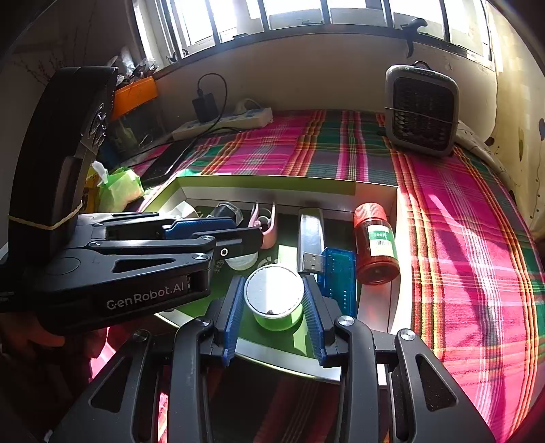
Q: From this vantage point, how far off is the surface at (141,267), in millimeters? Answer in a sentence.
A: The distance between the lens and the surface at (141,267) is 75 millimeters.
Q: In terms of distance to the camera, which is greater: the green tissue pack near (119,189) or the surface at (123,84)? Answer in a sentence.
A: As for the green tissue pack near (119,189) and the surface at (123,84), the farther away is the surface at (123,84).
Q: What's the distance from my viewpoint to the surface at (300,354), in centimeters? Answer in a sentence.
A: The z-distance from the camera to the surface at (300,354) is 11.1 centimeters.
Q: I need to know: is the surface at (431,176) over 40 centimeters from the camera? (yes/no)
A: No
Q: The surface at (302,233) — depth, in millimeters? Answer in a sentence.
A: The surface at (302,233) is at a depth of 164 millimeters.
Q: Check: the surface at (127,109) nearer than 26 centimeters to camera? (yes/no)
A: No
